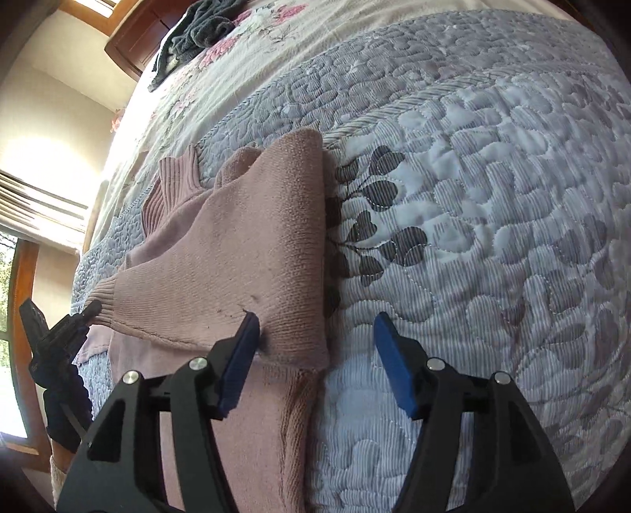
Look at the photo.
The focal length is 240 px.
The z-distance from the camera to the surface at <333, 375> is 4.9 inches.
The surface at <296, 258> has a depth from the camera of 5.2 inches.
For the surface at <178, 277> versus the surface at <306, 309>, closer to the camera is the surface at <306, 309>.
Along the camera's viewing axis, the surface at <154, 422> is 2.1 inches out.
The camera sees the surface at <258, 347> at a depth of 4.9 inches.
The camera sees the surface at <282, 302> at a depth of 5.0 inches.
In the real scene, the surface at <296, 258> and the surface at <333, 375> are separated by 2.7 inches, point to point.
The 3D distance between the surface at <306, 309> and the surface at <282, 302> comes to 0.5 inches.
